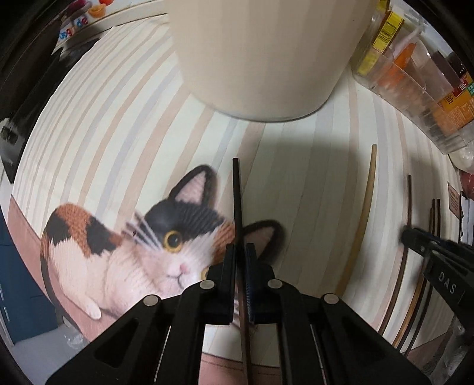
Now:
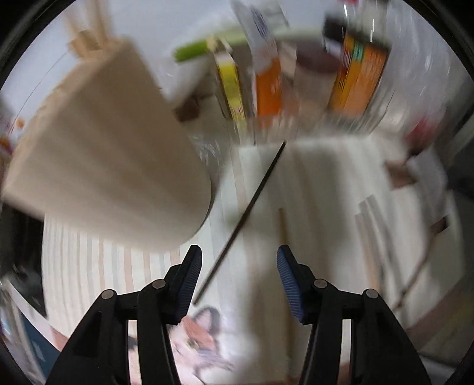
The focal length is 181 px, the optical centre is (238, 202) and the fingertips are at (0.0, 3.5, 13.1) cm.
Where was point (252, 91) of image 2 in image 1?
[398, 47]
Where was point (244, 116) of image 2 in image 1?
[378, 58]
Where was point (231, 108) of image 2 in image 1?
[373, 46]
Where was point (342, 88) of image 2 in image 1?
[450, 102]
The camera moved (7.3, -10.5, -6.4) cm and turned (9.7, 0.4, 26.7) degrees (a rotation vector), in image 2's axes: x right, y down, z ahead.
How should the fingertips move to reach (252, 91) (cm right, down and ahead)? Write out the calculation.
In image 1: (398, 47)
Lens distortion: too large to triangulate
Depth by eye: about 17.7 cm
Right of the camera: about 1.5 cm
Down from the camera: about -12.6 cm
From the fingertips = (right, down, depth) - fingertips = (1.5, -12.6, 17.7) - (0.0, 3.5, 13.1) = (1.5, -16.1, 4.6) cm
Between the fingers? no
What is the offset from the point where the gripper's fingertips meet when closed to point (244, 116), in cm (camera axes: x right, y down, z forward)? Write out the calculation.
In image 1: (378, 58)
Lens distortion: too large to triangulate
Depth by eye: about 20.5 cm
Right of the camera: about 0.7 cm
Down from the camera: about -10.6 cm
From the fingertips = (right, down, depth) - fingertips = (0.7, -10.6, 20.5) - (0.0, 3.5, 13.1) = (0.7, -14.1, 7.4) cm
Between the fingers? no
